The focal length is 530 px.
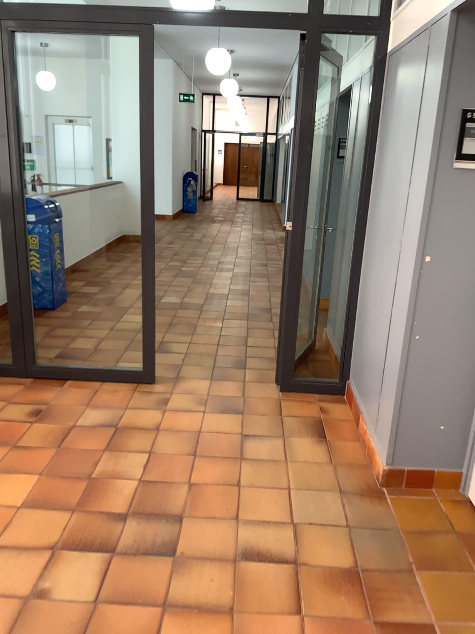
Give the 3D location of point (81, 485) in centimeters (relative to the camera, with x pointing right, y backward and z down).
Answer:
(-75, -256, 85)

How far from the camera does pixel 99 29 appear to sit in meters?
3.17

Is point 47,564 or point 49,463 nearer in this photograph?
point 47,564

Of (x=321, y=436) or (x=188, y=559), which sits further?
(x=321, y=436)

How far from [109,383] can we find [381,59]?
267cm

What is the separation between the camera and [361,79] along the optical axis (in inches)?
127

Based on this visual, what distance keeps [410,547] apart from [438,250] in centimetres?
129

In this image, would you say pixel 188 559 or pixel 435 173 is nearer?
pixel 188 559

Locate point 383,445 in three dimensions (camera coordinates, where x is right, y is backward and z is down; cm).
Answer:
(74, -269, 69)

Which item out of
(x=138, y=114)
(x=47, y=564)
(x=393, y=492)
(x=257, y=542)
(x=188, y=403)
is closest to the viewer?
(x=47, y=564)

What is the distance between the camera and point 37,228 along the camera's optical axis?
187 inches

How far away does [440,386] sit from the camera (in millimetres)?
2551

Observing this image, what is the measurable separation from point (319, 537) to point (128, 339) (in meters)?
2.65

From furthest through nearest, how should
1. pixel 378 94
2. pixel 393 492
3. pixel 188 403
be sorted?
1. pixel 188 403
2. pixel 378 94
3. pixel 393 492

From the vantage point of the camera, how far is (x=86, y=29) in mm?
3154

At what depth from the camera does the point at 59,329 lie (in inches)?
184

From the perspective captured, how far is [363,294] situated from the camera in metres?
3.37

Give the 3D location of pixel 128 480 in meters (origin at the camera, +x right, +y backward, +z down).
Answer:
(-0.53, -2.63, 0.84)

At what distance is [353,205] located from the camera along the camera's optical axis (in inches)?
138

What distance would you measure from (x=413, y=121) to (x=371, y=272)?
38.1 inches

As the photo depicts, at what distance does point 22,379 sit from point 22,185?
4.35 feet

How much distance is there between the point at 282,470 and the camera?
109 inches

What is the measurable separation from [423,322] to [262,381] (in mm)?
1663
